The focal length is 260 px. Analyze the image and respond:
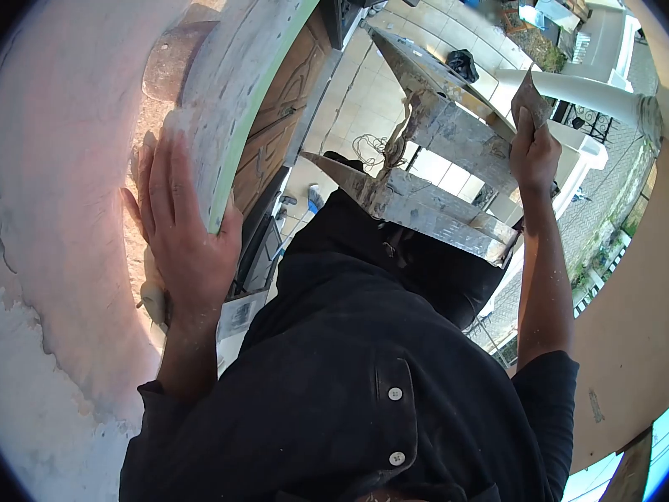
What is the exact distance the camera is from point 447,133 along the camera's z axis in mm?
286

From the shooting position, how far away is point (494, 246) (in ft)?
1.286

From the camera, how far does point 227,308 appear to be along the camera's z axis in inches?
48.15

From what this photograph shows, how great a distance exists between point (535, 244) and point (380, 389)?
288mm

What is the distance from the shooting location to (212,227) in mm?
238

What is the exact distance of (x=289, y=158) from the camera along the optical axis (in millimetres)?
2610

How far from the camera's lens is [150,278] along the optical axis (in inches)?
9.28

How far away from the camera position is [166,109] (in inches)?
6.73

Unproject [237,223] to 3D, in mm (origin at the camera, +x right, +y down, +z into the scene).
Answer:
(-101, -29, 252)

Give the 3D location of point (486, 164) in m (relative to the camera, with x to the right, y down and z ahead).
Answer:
(0.217, -0.124, 0.305)

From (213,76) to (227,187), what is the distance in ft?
0.358

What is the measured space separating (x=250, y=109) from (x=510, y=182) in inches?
14.51

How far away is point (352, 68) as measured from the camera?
2.062 metres

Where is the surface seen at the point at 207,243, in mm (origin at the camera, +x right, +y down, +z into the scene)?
(-112, -7, 206)

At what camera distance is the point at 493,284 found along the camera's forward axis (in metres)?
0.486
